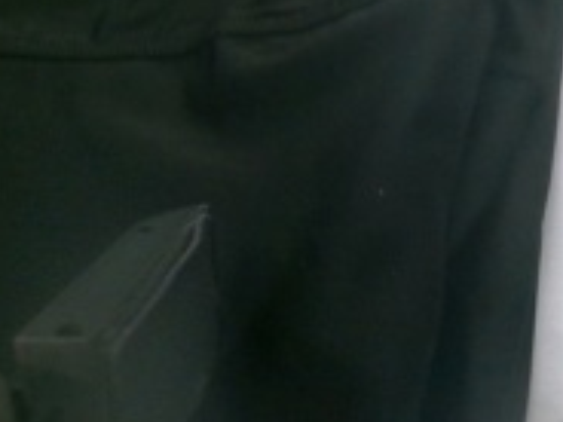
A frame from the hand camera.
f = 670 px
Prompt: The spot at pixel (405, 292) or the spot at pixel (117, 62), which one's closer?
Response: the spot at pixel (405, 292)

Prompt: At what distance from the camera does the spot at pixel (350, 340) appear? No need to be exact.
Response: 5 in

Prompt: whether the spot at pixel (90, 123) is farther from the viewer than the spot at pixel (503, 288)
Response: yes

Prompt: Tell which is farther away: the spot at pixel (270, 90) or the spot at pixel (469, 344).
Response: the spot at pixel (270, 90)

